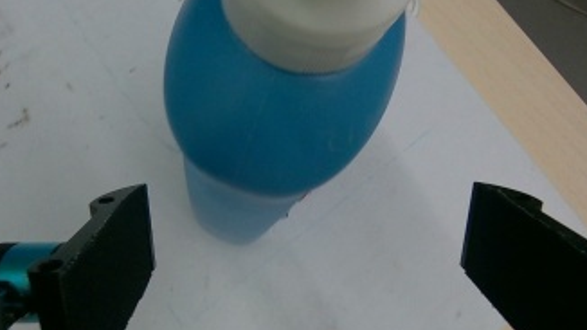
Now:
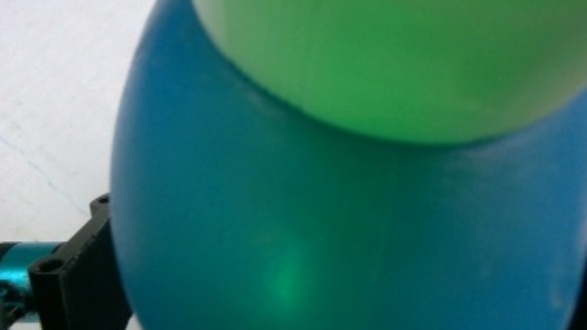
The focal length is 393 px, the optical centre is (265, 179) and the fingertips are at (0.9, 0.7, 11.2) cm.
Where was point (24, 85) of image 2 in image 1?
out of view
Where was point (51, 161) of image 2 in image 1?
[89, 20]
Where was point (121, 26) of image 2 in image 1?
out of view
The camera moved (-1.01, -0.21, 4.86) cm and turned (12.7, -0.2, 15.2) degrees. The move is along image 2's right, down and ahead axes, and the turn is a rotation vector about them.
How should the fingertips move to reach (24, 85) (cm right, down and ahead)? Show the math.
In image 1: out of view, so can't triangulate
Estimated depth ≈ 23.9 cm
Right of the camera ≈ -14.8 cm
Down from the camera ≈ -5.8 cm
From the fingertips = (right, down, depth) − fingertips = (-14.8, -5.8, 23.9) − (0.9, 0.7, 11.2) = (-15.7, -6.5, 12.7) cm
Would closing now pinch that exact spot? no
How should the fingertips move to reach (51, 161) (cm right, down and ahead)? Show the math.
In image 1: (89, 20)
Lens distortion: small
With the camera's turn undone = (89, 20) rotated by (-12.7, 0.2, -15.2) degrees = (76, 161)
Disparity in x = 76 − 51 = 25 px
Pixels from centre = 76 − 265 = -189 px
Depth = (focal length × move right − pixels from centre × move ahead) / disparity = (393 × (-1.01) − (-189) × 4.86) / 25 = (-396.93 − (-918.54)) / 25 = 521.61 / 25 = 20.9 cm
Right of the camera = (x − centre x) × depth / focal length = (51 − 265) × 20.9 / 393 = -11.4 cm
Down from the camera = (y − centre y) × depth / focal length = (161 − 179) × 20.9 / 393 = -1.0 cm
From the fingertips = (right, down, depth) − fingertips = (-11.4, -1.0, 20.9) − (0.9, 0.7, 11.2) = (-12.3, -1.7, 9.7) cm
Would closing now pinch that exact spot? no
